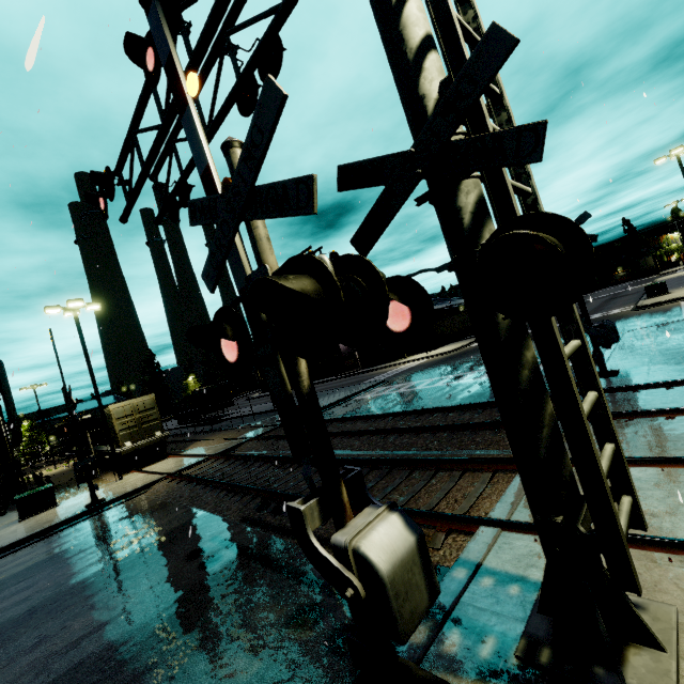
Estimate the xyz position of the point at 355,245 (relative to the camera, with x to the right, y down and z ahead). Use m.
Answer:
(0.13, -0.94, 3.32)

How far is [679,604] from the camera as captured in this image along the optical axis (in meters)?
3.11

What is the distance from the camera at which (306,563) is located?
19.6ft

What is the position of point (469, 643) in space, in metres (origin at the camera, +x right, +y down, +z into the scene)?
(1.25, 2.95, 3.34)

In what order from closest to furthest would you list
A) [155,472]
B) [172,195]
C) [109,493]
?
[172,195], [109,493], [155,472]

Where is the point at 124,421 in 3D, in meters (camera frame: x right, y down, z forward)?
(-13.27, 4.86, 20.86)

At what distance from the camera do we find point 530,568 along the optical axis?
4.04m

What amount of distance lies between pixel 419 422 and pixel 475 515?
22.3 ft

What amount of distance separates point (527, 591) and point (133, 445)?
22430 mm

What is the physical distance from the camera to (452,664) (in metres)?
3.19

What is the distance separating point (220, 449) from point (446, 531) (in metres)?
15.9

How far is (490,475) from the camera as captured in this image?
6742 mm

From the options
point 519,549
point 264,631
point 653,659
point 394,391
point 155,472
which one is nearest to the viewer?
point 653,659

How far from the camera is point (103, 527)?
38.6 ft

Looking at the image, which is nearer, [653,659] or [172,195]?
[653,659]

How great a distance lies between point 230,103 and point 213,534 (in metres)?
9.26

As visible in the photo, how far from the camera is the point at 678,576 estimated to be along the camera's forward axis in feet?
11.1

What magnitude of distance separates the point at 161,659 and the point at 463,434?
7929mm

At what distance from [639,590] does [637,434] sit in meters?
5.34

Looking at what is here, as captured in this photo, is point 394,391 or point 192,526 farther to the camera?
point 394,391

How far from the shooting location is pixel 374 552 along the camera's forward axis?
8.06ft

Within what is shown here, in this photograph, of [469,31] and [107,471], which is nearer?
[469,31]

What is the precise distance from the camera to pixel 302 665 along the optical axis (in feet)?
13.1
